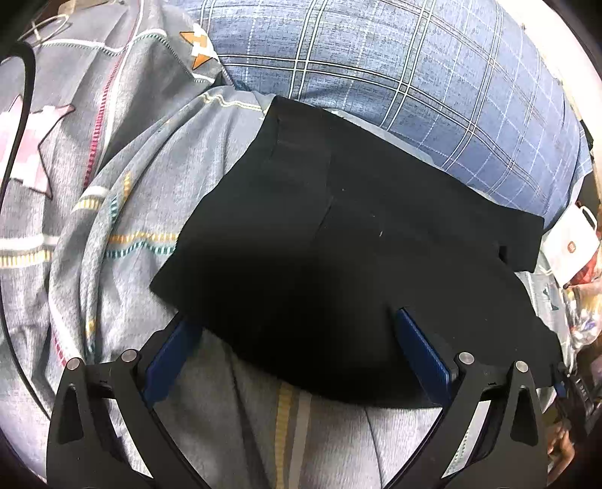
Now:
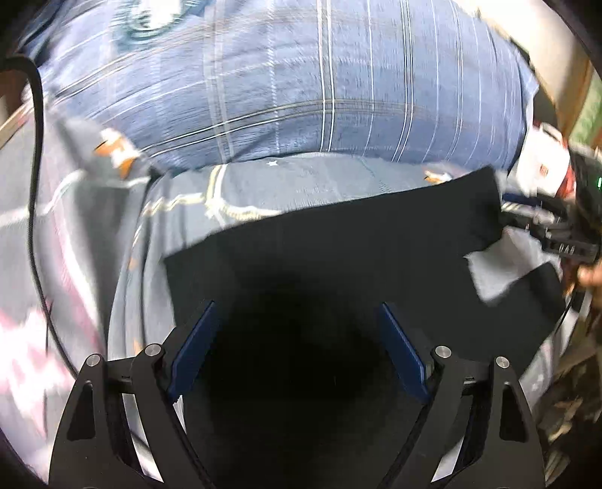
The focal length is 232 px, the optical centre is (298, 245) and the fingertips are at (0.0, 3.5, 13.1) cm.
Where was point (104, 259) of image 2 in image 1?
[142, 108]
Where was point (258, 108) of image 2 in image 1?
[341, 61]
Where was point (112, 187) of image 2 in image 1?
[182, 65]
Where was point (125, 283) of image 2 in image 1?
[152, 132]
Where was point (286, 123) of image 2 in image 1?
[360, 85]
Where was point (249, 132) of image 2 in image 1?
[324, 79]
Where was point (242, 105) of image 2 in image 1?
[328, 53]
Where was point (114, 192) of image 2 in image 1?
[180, 70]
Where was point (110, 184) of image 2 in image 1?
[181, 62]
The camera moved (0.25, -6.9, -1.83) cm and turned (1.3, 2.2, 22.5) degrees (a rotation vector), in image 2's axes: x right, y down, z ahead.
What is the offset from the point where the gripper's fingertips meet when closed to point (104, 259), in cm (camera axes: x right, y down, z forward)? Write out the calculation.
Match in image 1: (142, 108)
Lens distortion: too large to triangulate
Estimated depth: about 15.7 cm
Right of the camera: about -17.8 cm
Down from the camera: about 1.2 cm
Offset = (right, down, depth) - fingertips = (-17.8, 1.2, 15.7) - (0.0, 3.5, 13.1) = (-17.8, -2.3, 2.6) cm
Between the fingers? no
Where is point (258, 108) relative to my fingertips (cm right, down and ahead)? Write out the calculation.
Match in image 1: (341, 61)
Lens distortion: too large to triangulate
Estimated depth: about 27.1 cm
Right of the camera: about -5.4 cm
Down from the camera: about -18.7 cm
Offset = (right, down, depth) - fingertips = (-5.4, -18.7, 27.1) - (0.0, 3.5, 13.1) = (-5.4, -22.2, 14.0) cm
Between the fingers? no
